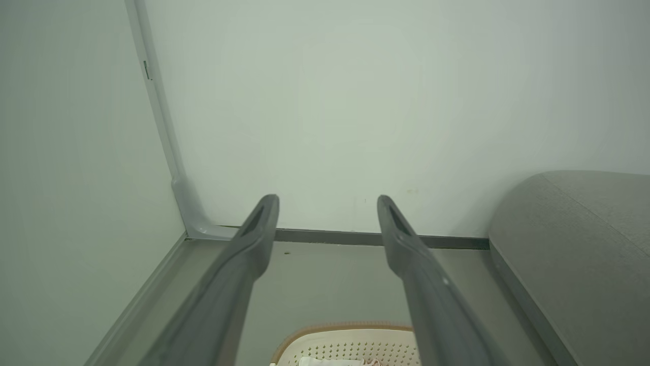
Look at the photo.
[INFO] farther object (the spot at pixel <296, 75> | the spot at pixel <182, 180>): spot at pixel <182, 180>
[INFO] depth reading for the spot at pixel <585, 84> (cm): 52
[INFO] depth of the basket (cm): 45
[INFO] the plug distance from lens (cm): no plug in this image
